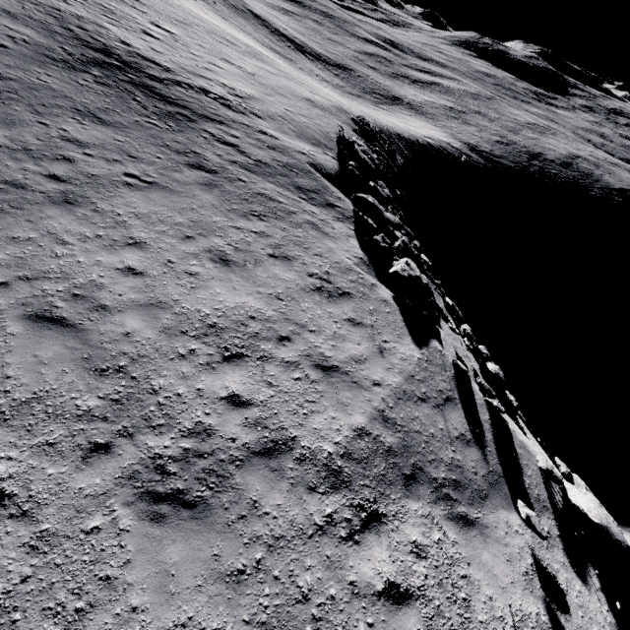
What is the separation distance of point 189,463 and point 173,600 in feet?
5.67

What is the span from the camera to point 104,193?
29.5 feet

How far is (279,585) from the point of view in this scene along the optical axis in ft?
15.1

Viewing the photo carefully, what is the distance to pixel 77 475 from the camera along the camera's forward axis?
4.73 metres

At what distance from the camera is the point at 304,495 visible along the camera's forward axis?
18.0 feet

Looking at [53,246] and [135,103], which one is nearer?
[53,246]

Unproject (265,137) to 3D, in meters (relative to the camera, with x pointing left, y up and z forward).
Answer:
(2.42, 8.65, 15.34)

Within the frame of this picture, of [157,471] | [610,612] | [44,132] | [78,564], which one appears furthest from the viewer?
[44,132]

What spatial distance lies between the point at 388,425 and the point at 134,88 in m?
17.0

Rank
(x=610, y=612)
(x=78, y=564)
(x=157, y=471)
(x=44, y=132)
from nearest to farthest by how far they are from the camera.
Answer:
(x=78, y=564) → (x=157, y=471) → (x=610, y=612) → (x=44, y=132)

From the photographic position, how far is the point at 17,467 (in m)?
4.59

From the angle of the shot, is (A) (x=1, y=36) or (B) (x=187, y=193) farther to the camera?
(A) (x=1, y=36)

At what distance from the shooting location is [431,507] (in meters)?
6.50

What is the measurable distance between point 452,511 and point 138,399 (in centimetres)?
671

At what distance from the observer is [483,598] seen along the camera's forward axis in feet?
18.3

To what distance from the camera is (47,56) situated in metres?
12.8

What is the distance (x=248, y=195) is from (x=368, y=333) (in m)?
6.71

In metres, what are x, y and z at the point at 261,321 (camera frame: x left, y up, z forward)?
(1.33, -0.16, 7.82)

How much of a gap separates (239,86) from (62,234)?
1648 centimetres

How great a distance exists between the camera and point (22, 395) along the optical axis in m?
5.19

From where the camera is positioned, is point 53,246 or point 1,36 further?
point 1,36

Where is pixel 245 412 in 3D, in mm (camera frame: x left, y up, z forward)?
(1352, -1908, 6137)

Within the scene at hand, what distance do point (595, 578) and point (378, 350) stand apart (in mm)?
6897
